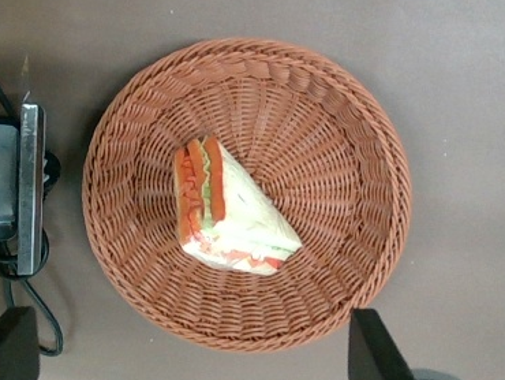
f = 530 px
pixel of the round wicker basket: (343, 138)
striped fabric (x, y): Not in frame
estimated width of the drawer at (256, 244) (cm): Not in view
